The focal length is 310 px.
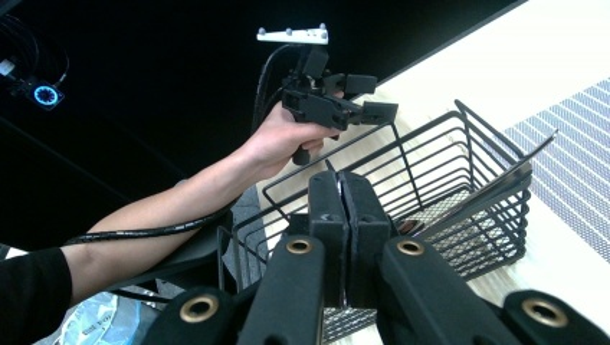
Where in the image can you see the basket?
[445, 207]

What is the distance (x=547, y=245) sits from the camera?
26.6 cm

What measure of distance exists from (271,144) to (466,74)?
0.29 m

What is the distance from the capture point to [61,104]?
1.00 meters

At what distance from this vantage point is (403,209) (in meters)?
0.34

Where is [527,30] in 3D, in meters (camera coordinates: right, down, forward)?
(0.307, -0.195, 0.428)

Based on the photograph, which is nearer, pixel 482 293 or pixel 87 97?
pixel 482 293

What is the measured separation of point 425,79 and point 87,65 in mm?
1046

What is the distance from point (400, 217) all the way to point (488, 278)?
95 mm

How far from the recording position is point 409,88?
1.523 ft

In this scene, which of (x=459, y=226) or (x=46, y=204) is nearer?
(x=459, y=226)

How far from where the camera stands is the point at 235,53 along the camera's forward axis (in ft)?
3.45

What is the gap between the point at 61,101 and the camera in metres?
0.97

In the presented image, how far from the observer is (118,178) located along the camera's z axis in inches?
45.48

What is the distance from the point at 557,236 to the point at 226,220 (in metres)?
0.36

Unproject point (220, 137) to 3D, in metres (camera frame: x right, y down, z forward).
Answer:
(-0.353, -0.148, 1.319)

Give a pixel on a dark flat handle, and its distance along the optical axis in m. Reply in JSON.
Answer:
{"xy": [495, 186], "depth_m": 0.186}

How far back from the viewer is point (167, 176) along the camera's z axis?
1344 millimetres

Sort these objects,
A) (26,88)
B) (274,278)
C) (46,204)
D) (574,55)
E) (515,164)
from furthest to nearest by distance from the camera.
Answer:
(46,204) > (26,88) > (574,55) > (515,164) > (274,278)
